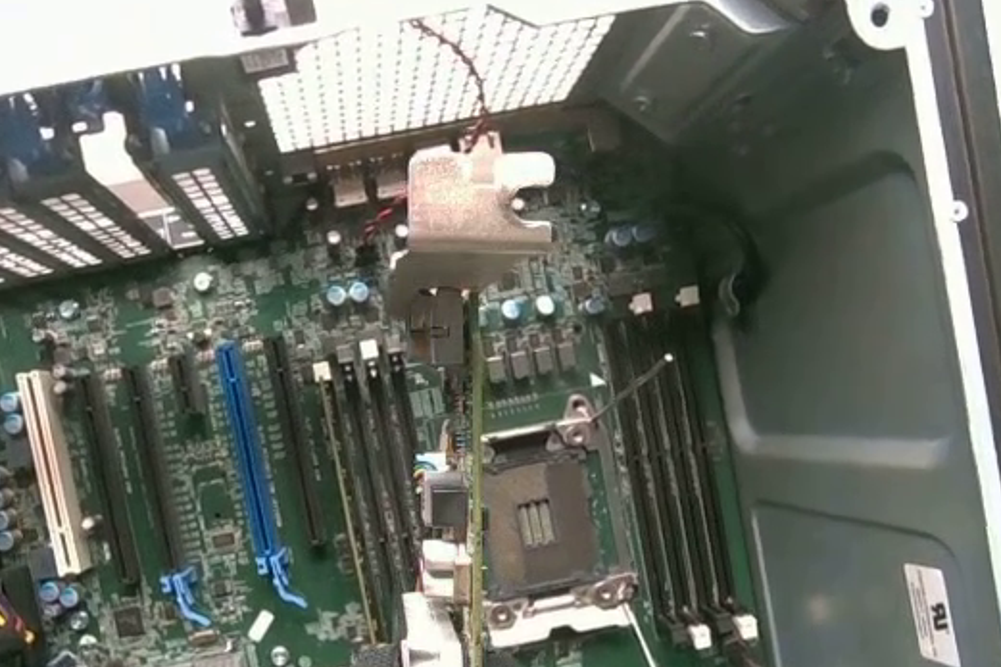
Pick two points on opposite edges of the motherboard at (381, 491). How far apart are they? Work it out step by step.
Physical size ≈ 31.7 cm
Edge pixels: (0, 549), (726, 439)
Apparent size = sqrt((726 - 0)^2 + (549 - 439)^2) = 734 px
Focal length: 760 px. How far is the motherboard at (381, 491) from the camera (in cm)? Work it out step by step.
Distance from the camera = focal length * physical size / apparent size = 760 * 31.7 / 734 = 32.8 cm
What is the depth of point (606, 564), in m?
0.331
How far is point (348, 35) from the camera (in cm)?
21.0
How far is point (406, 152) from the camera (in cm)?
30.7
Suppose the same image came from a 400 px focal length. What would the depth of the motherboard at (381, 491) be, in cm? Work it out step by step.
Distance from the camera = focal length * physical size / apparent size = 400 * 31.7 / 734 = 17.3 cm
